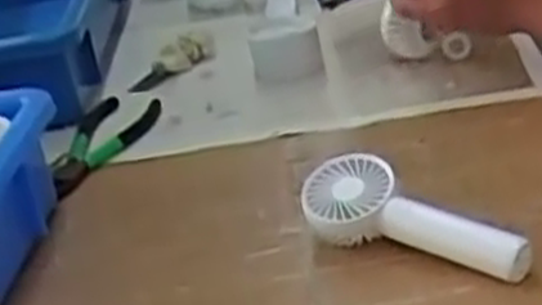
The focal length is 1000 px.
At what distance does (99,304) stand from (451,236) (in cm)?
20.4

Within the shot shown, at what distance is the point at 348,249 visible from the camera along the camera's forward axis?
1.936 feet

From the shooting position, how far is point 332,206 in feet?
1.918

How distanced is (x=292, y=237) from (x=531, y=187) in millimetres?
153

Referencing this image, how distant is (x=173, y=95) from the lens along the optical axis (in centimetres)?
83.5

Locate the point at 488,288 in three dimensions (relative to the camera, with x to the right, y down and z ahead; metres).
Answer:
(0.117, 0.074, 0.530)

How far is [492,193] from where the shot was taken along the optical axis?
623 millimetres

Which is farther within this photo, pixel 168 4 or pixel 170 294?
pixel 168 4

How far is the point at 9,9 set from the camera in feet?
3.526

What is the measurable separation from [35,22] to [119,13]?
100mm

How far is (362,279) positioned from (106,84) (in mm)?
366

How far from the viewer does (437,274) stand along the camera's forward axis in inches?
21.50

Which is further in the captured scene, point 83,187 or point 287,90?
point 287,90

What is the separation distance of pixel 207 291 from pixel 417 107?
259 mm

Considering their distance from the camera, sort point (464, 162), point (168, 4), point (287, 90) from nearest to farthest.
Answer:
point (464, 162), point (287, 90), point (168, 4)

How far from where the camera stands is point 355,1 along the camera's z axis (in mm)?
1005

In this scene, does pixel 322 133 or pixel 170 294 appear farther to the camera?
pixel 322 133

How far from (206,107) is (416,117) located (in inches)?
6.96

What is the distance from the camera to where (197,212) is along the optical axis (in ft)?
2.163

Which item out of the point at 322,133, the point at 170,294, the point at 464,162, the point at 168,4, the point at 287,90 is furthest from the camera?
the point at 168,4

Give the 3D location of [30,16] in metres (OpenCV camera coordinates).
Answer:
(-0.241, -0.137, 1.075)

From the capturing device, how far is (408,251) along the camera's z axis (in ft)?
1.849

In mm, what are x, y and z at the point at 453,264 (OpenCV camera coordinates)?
(101, 62, 548)
